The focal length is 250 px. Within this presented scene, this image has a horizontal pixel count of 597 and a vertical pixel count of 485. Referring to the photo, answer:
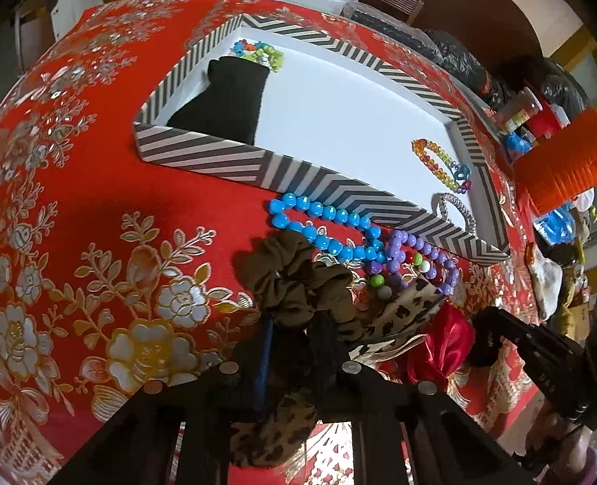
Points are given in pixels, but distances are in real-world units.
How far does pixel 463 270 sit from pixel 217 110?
0.806ft

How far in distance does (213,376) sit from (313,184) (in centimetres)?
11.3

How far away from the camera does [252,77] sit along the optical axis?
0.159 meters

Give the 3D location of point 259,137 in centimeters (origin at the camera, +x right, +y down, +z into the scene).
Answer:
(-2.8, -7.7, 16.9)

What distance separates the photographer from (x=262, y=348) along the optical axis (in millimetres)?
90

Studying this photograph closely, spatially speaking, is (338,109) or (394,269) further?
(338,109)

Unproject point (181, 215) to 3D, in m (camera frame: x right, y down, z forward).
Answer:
(-0.069, -0.017, 0.135)

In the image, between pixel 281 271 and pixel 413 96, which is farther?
pixel 413 96

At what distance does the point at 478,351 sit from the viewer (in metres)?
0.160

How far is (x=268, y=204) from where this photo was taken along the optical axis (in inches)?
6.10

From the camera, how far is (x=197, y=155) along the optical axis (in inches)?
5.02

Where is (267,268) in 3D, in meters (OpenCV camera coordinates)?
(-0.016, 0.013, 0.127)

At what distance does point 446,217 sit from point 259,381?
21.2 centimetres

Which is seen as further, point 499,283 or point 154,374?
point 499,283

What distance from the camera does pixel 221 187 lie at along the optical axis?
0.149 m

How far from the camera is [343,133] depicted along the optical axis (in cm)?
20.2

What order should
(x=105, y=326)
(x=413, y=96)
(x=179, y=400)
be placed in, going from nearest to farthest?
1. (x=179, y=400)
2. (x=105, y=326)
3. (x=413, y=96)

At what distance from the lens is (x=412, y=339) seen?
0.410ft

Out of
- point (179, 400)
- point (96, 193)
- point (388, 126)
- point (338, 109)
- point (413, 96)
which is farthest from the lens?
point (413, 96)

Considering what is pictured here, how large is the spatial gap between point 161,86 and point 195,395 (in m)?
0.169

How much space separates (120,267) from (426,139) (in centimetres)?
31.1

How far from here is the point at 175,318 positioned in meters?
0.114

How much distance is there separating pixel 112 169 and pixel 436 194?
278 millimetres
